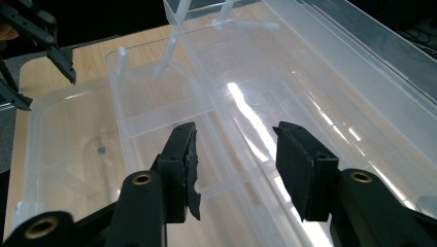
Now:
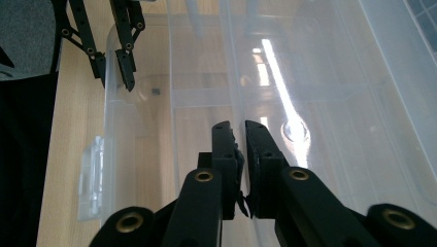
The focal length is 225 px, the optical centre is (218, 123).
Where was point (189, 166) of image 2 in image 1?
hidden
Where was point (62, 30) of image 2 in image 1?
moved
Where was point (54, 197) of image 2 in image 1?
out of view
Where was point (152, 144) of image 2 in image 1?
[102, 199]
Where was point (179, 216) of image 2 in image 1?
on the gripper
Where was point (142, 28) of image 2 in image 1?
moved
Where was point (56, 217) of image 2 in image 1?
out of view
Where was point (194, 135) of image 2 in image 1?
hidden
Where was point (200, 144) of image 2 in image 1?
hidden
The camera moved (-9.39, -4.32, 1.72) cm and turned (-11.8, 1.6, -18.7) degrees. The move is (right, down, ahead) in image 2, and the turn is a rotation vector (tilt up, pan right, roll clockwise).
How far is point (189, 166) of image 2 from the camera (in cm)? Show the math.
Match in image 1: hidden, so can't triangulate
Depth ≈ 28.6 cm
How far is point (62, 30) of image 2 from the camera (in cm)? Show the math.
Match in image 1: it moved, so can't triangulate
Depth ≈ 18.5 cm
